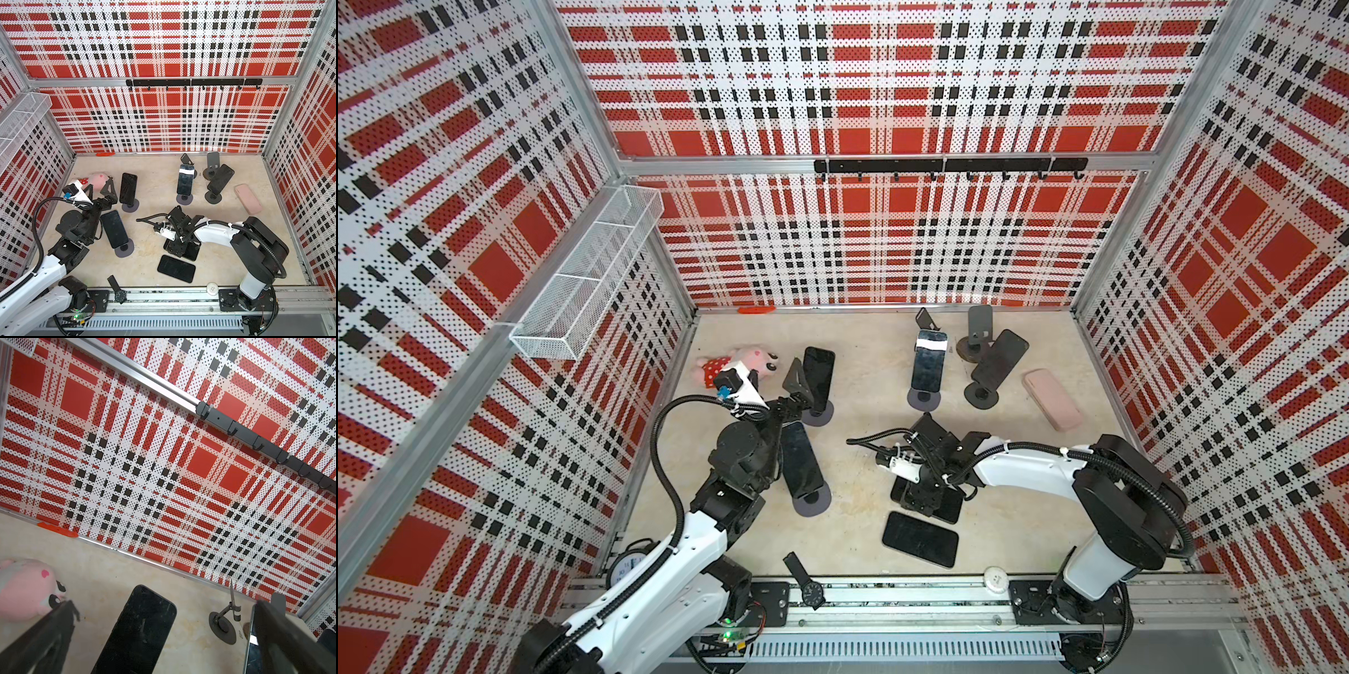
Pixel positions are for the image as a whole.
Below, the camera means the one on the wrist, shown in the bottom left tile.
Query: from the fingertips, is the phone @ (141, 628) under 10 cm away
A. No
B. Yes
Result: A
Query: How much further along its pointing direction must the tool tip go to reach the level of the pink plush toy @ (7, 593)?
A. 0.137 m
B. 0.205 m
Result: A
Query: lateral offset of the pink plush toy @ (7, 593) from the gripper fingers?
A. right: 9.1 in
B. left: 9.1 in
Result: B
